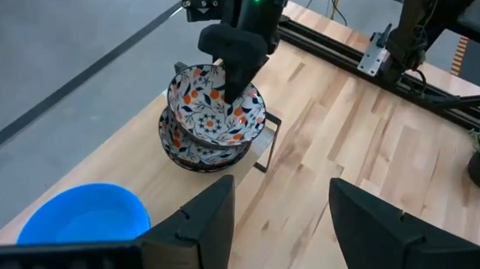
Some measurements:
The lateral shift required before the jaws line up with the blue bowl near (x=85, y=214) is 22 centimetres left.
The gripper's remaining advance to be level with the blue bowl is 17 centimetres.
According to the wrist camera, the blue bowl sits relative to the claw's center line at 14 centimetres down.
